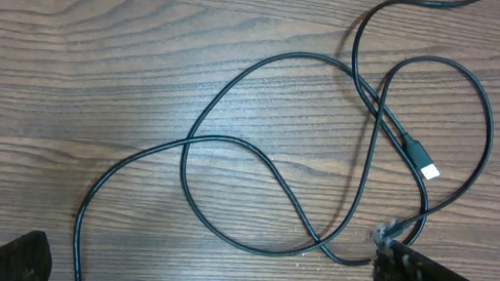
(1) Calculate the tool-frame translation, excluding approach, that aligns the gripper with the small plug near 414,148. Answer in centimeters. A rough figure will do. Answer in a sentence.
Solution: Aligning the claw with the small plug near 414,148 in the gripper's own frame takes 18 cm to the right and 7 cm down.
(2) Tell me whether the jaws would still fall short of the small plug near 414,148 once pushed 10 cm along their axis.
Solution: yes
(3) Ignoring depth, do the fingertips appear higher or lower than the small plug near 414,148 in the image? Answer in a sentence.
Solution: In the image, the fingertips appear lower than the small plug near 414,148.
